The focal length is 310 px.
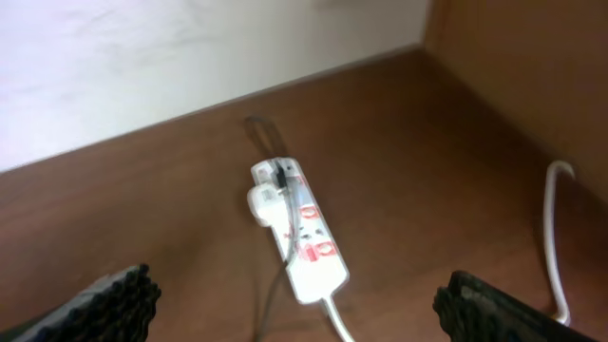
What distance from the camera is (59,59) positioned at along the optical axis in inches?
17.05

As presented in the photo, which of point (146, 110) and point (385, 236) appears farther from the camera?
point (146, 110)

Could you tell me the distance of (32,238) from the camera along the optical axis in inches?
17.44

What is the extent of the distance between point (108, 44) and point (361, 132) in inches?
15.97

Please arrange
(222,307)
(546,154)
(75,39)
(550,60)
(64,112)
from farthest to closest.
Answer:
(64,112) → (546,154) → (75,39) → (550,60) → (222,307)

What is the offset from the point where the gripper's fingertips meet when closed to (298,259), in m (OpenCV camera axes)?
(-0.003, 0.072, 0.274)

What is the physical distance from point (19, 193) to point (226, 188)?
34.3 centimetres

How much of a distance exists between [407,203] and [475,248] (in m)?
0.099

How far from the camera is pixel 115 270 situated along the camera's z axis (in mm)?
405

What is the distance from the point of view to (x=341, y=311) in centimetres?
35.4

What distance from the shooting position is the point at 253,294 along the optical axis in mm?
373

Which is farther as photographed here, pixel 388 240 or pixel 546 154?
pixel 546 154

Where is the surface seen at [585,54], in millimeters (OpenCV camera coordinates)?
(331, -135, 357)

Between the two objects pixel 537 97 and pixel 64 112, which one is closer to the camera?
pixel 537 97

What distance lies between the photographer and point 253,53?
0.539 meters

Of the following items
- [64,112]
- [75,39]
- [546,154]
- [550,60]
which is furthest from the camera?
[64,112]

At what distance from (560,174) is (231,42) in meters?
0.540

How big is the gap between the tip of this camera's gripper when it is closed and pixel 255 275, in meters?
0.314

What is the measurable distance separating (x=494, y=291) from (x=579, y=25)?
43.6cm

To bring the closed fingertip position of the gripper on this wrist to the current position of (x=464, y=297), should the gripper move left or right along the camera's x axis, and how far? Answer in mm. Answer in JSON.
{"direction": "right", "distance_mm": 45}

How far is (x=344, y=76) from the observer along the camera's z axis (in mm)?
612

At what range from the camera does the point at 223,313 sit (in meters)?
0.363

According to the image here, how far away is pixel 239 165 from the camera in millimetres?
495

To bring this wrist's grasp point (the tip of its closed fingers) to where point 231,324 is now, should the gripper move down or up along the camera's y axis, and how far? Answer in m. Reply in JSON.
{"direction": "down", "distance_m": 0.144}

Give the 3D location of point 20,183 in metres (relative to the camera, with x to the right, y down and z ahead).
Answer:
(-0.466, 0.023, 0.507)

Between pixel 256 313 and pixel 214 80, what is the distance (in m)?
0.392

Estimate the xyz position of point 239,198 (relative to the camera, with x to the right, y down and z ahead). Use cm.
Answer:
(-9.1, 4.1, 45.8)
